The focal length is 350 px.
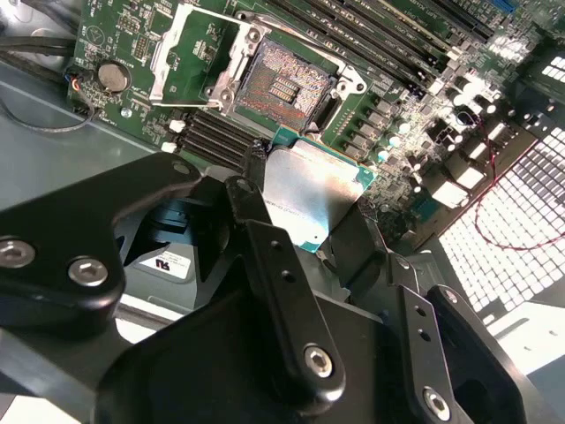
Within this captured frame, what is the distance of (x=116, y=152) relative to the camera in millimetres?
259

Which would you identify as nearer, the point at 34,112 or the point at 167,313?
the point at 167,313

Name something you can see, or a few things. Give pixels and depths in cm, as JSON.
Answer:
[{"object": "cpu cover", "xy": [161, 55], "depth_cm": 18.8}]

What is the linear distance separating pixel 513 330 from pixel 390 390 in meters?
0.167

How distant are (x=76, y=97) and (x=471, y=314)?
290mm

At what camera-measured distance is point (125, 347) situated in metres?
0.063

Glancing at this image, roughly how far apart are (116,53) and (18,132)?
84 millimetres

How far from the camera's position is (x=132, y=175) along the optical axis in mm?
93

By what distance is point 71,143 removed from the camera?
0.242 metres

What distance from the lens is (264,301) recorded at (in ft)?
0.239

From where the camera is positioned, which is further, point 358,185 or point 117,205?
point 358,185

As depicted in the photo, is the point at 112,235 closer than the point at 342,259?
Yes

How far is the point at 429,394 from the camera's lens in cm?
6.9

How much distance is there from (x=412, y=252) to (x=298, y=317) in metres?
0.252

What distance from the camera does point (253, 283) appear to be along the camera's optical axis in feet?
0.260

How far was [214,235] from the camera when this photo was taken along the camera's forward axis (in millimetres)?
109

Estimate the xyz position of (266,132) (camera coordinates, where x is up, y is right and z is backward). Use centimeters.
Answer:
(6.1, -1.2, -27.3)

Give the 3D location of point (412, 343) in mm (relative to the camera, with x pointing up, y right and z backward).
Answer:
(-31, 31, -81)
